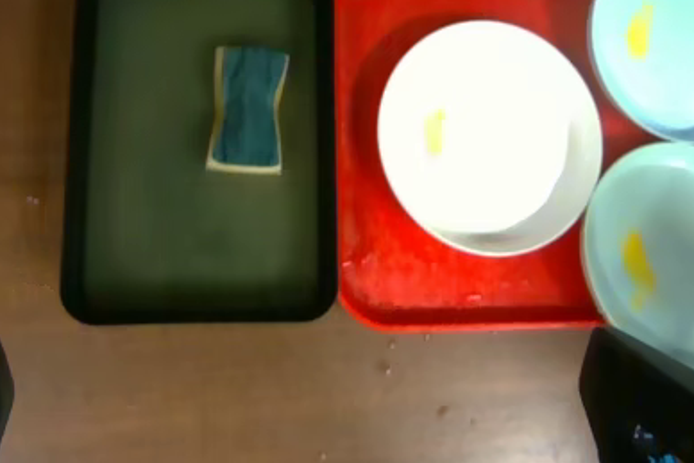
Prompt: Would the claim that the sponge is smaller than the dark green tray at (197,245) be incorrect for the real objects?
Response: no

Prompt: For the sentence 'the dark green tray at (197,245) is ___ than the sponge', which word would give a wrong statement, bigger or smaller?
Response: smaller

